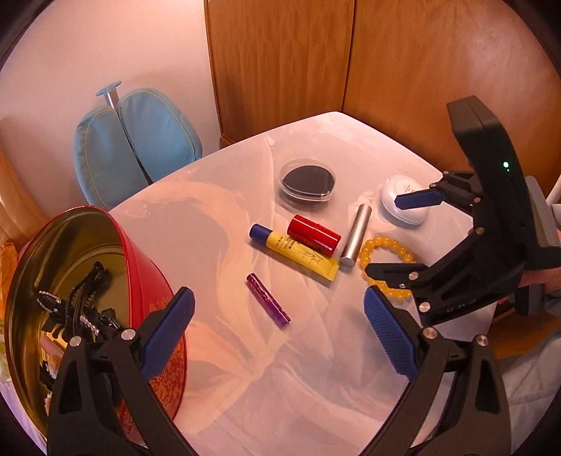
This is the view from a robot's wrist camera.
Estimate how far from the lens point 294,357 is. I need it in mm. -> That's 164 millimetres.
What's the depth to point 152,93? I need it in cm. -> About 48.3 centimetres from the camera.
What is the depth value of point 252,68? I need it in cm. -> Somewhere near 59.8 centimetres.
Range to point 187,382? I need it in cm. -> I'd say 14.5 centimetres.
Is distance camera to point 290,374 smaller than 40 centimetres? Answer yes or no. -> yes
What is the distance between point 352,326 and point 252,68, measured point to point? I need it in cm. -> Somewhere around 79.6 centimetres.
